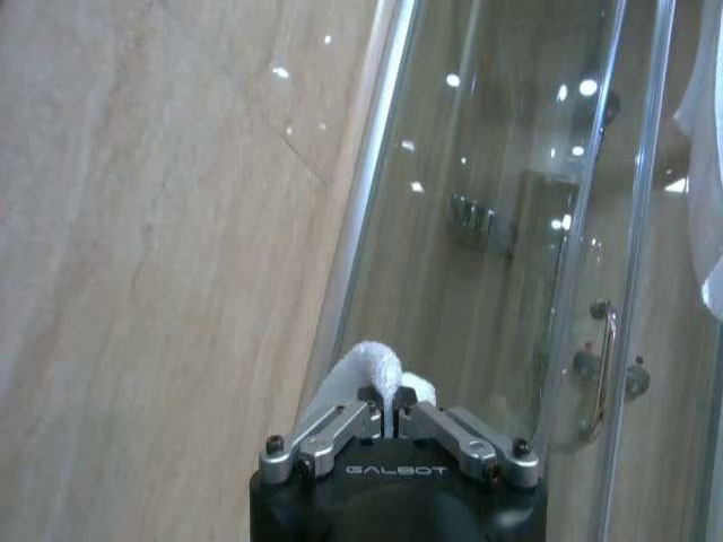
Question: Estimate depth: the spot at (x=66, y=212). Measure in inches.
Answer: 11.9 in

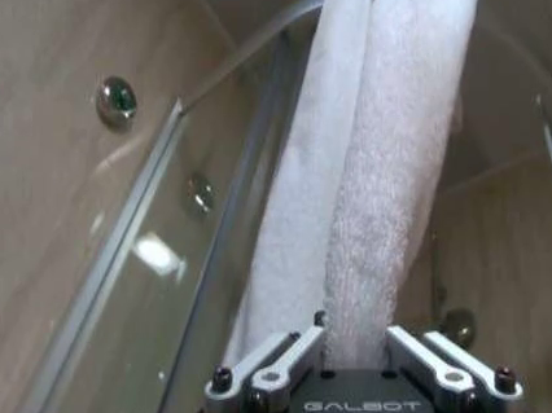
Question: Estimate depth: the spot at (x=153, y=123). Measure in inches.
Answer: 44.0 in

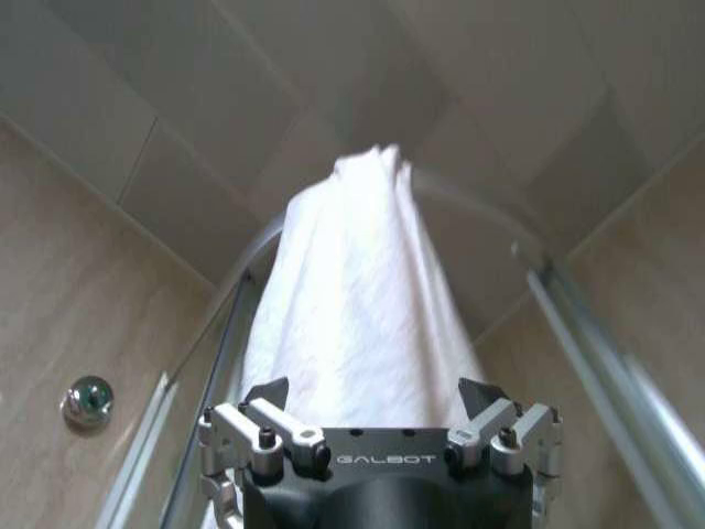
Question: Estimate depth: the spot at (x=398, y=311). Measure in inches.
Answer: 12.0 in

